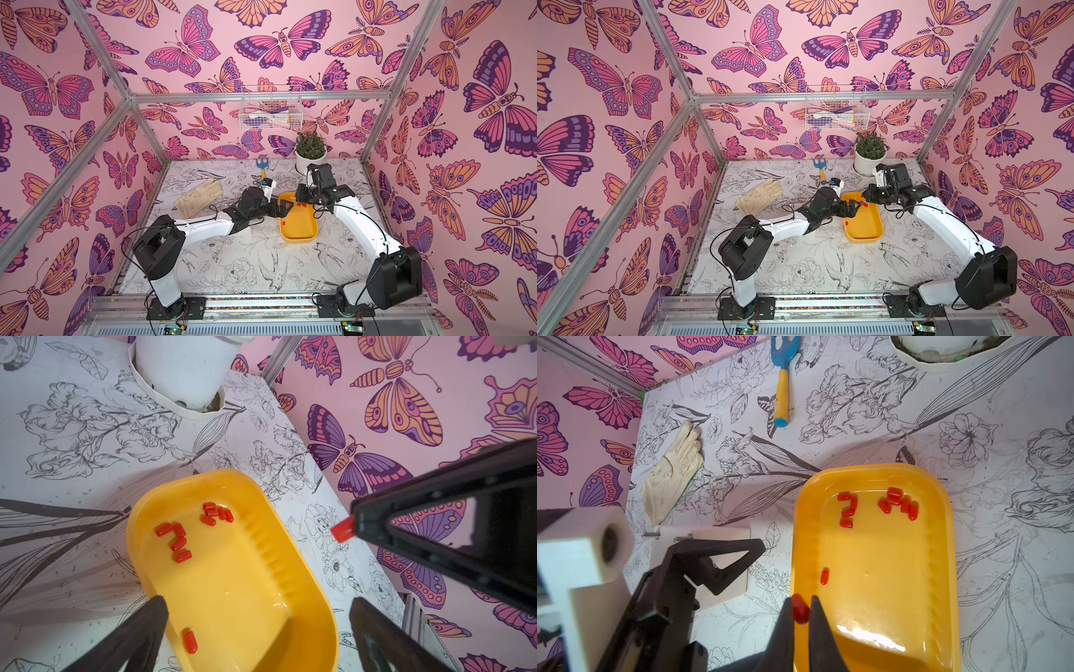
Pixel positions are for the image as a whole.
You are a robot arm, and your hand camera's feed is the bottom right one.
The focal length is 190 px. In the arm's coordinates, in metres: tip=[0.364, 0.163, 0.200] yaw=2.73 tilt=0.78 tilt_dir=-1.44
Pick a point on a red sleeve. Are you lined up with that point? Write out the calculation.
Red sleeve: at (800, 609)
Where the gripper would land if lowered vertically: (863, 565)
Gap right in the image ≈ 0.004 m
Gap up in the image ≈ 0.003 m
Image right, in the arm's axes = (cos(yaw), sin(yaw)) = (cos(2.73), sin(2.73)) = (-0.916, 0.400)
Image up, in the arm's axes = (-sin(yaw), cos(yaw)) = (-0.400, -0.916)
Move = gap right * image right + gap up * image up = 0.004 * (-0.916, 0.400) + 0.003 * (-0.400, -0.916) = (-0.005, -0.001) m
New position = tip + move = (0.364, 0.163) + (-0.005, -0.001) = (0.359, 0.162) m
Length of the move = sqrt((-0.005)^2 + (-0.001)^2) = 0.005 m
Lined up (within 0.02 m)? 0.005 < 0.02, so yes
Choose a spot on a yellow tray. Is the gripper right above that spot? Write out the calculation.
Yellow tray: at (945, 539)
Where the gripper would land if lowered vertically: (863, 565)
Gap right in the image ≈ 0.085 m
Gap up in the image ≈ 0.034 m
Image right, in the arm's axes = (cos(yaw), sin(yaw)) = (cos(2.73), sin(2.73)) = (-0.916, 0.400)
Image up, in the arm's axes = (-sin(yaw), cos(yaw)) = (-0.400, -0.916)
Move = gap right * image right + gap up * image up = 0.085 * (-0.916, 0.400) + 0.034 * (-0.400, -0.916) = (-0.091, 0.003) m
New position = tip + move = (0.364, 0.163) + (-0.091, 0.003) = (0.273, 0.166) m
Length of the move = sqrt((-0.091)^2 + 0.003^2) = 0.091 m
Lined up (within 0.02 m)? 0.091 >= 0.02, so no
